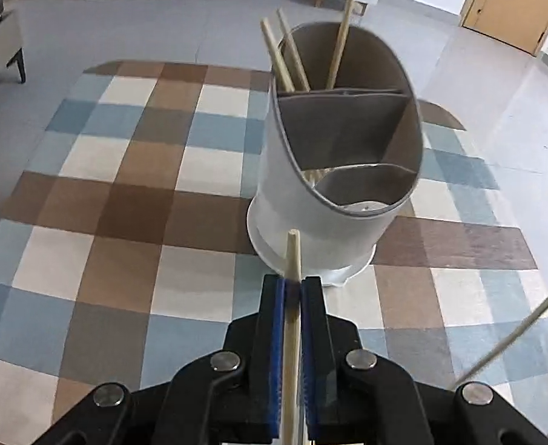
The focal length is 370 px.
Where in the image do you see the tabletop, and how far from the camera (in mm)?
[122, 172], 352 mm

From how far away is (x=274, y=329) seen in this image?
9.6 cm

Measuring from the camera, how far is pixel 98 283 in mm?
278

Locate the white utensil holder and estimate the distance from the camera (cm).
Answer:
(321, 221), 23.8 cm

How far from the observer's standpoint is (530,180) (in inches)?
44.22

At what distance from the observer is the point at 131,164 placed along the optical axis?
0.36m

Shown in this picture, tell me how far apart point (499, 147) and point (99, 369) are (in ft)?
4.70

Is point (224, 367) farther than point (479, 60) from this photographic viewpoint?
No

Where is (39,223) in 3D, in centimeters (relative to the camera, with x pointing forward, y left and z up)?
(29.7, 21.7, -0.5)

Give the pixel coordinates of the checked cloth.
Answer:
[170,124]

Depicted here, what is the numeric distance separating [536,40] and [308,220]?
131.25 inches

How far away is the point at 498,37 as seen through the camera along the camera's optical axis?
2.28 meters

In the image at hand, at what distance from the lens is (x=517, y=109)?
149.6cm

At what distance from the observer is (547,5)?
6.536 feet

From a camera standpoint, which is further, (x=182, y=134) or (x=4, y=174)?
(x=4, y=174)

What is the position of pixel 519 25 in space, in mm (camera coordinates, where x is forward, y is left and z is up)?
(2180, -1941, 1532)

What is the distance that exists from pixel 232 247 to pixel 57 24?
1506mm

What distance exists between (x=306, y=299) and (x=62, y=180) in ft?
1.04

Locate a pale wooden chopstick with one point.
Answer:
(289, 366)

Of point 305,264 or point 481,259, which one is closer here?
point 305,264

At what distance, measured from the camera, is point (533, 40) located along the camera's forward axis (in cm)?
228.0
